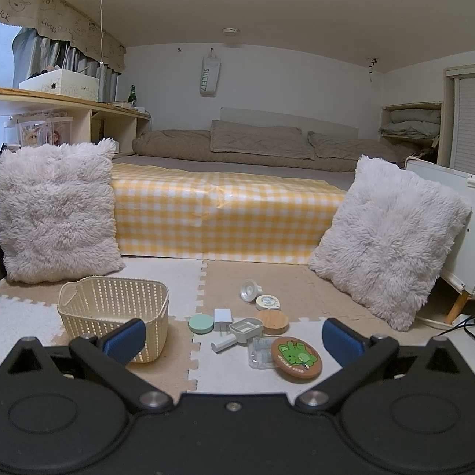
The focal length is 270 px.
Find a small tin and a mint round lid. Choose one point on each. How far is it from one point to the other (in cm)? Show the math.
Small tin: at (268, 302), depth ≈ 60.4 cm
Mint round lid: at (201, 324), depth ≈ 52.4 cm
Gap across the image ≈ 14.3 cm
Depth gap = 60.4 − 52.4 = 8.0 cm
Distance = √(gap across the image² + depth gap²) = √(14.3² + 8.0²) = 16.4 cm
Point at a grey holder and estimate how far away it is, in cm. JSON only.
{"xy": [247, 326], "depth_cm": 52.5}
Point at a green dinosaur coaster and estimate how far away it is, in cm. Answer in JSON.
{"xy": [296, 360], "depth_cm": 43.1}
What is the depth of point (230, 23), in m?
1.373
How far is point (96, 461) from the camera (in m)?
0.034
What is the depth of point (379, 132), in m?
2.023
